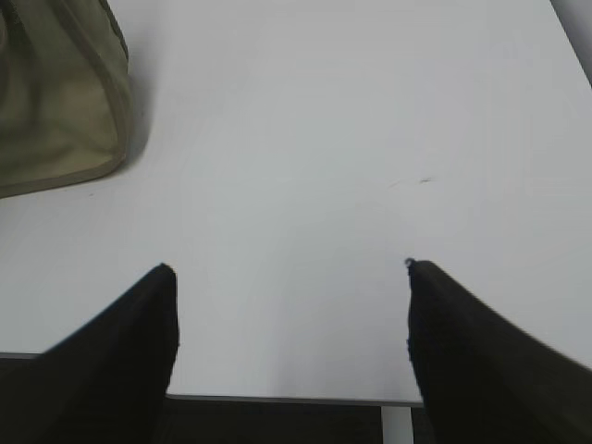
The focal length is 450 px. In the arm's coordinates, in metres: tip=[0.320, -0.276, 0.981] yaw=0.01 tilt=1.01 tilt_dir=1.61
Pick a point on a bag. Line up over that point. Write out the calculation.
Bag: at (65, 80)
Going straight down, the gripper lands at: (307, 421)
Gap right in the image ~ -0.182 m
Gap up in the image ~ 0.241 m
Image right, in the arm's axes = (cos(yaw), sin(yaw)) = (cos(0.01), sin(0.01)) = (1.000, 0.010)
Image up, in the arm's axes = (-sin(yaw), cos(yaw)) = (-0.010, 1.000)
Move = gap right * image right + gap up * image up = -0.182 * (1.000, 0.010) + 0.241 * (-0.010, 1.000) = (-0.184, 0.239) m
Target = tip + move = (0.320, -0.276) + (-0.184, 0.239) = (0.136, -0.037) m
Length of the move = sqrt((-0.184)**2 + 0.239**2) = 0.302 m
Lined up already (within 0.02 m)? 0.302 >= 0.02, so no
